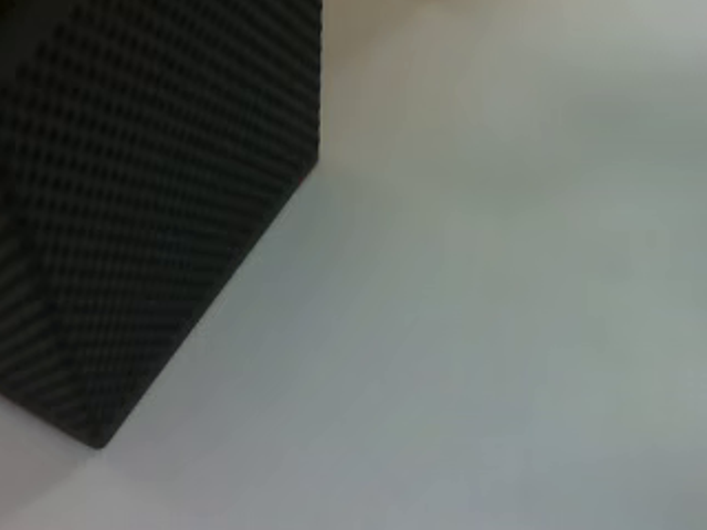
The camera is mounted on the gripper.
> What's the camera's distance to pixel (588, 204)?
25.8 centimeters
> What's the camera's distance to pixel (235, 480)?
23.0 centimeters
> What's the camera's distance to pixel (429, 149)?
26.3 centimeters
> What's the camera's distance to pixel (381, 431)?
23.5 centimeters
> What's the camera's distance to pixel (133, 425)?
23.4 centimeters
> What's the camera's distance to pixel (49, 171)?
16.5 centimeters
